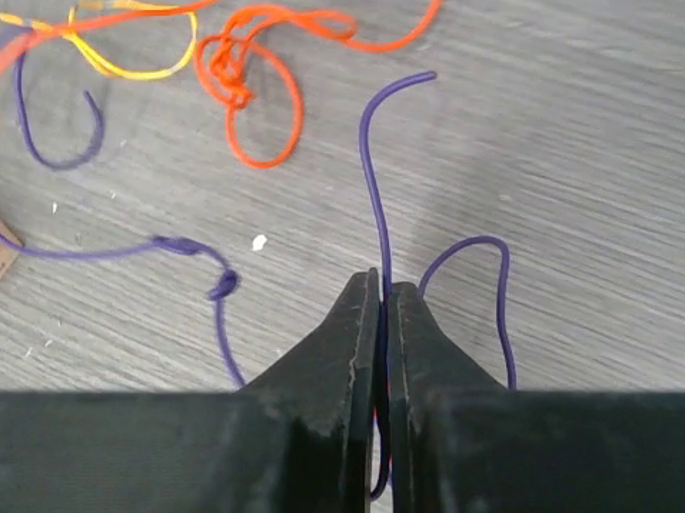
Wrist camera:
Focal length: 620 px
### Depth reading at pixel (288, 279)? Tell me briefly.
Pixel (288, 279) sits about 0.208 m away.

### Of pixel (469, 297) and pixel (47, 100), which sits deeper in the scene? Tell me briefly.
It's pixel (47, 100).

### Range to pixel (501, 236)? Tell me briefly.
0.186 m, roughly.

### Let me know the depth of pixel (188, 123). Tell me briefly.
That's 0.214 m.

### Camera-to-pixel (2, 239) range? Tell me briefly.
The camera is 0.233 m from pixel (2, 239).

